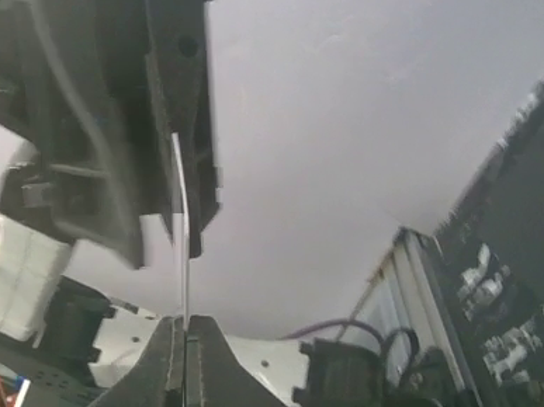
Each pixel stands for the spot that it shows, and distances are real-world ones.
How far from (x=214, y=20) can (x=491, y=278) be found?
0.41 m

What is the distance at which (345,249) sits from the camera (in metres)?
0.85

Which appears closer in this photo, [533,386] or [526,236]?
[533,386]

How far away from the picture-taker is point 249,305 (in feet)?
2.95

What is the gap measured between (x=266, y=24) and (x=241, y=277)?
1.157ft

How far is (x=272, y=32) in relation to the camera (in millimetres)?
713

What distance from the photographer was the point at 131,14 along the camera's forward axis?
228 mm

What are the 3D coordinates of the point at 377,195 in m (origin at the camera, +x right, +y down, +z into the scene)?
(0.133, -0.009, 0.813)

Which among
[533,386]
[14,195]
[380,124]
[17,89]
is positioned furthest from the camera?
[380,124]

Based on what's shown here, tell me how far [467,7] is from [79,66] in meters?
0.59

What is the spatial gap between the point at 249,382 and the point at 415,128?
2.315 feet

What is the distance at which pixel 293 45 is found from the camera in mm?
720

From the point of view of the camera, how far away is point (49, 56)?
0.671 feet

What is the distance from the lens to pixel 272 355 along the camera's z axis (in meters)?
0.54

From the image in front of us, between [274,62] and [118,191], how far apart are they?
1.887 feet

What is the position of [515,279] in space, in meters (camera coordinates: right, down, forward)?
(0.218, 0.071, 0.577)

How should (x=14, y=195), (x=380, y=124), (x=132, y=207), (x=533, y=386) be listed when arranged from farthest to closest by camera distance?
1. (x=380, y=124)
2. (x=533, y=386)
3. (x=14, y=195)
4. (x=132, y=207)

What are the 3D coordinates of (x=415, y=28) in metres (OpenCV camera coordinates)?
(0.155, -0.192, 0.712)

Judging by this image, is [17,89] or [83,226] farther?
[17,89]

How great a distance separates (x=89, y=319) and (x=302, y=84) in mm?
377

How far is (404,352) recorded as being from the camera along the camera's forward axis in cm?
70.9

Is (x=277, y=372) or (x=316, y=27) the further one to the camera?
(x=316, y=27)

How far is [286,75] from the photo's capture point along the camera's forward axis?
73.7 cm
